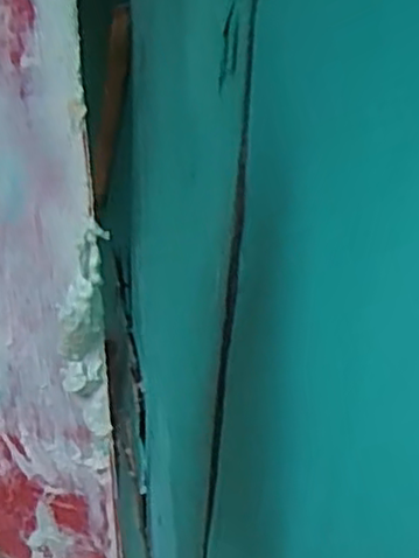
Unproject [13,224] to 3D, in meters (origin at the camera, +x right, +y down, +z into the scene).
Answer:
(-0.060, -0.016, 0.248)

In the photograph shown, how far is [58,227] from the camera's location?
0.239 meters

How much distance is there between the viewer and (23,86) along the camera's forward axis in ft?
0.777

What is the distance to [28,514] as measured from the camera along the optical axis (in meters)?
0.274

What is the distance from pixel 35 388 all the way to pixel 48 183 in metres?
0.066

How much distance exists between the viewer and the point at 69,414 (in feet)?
0.832

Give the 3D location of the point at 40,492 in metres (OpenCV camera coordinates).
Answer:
(-0.059, 0.073, 0.270)

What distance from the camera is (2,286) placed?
256mm

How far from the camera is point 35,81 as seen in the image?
23.5 centimetres

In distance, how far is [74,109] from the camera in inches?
9.12

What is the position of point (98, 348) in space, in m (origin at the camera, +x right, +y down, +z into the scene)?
(-0.033, 0.021, 0.241)

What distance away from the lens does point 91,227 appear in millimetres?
234

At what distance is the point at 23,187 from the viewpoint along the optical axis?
0.245 m
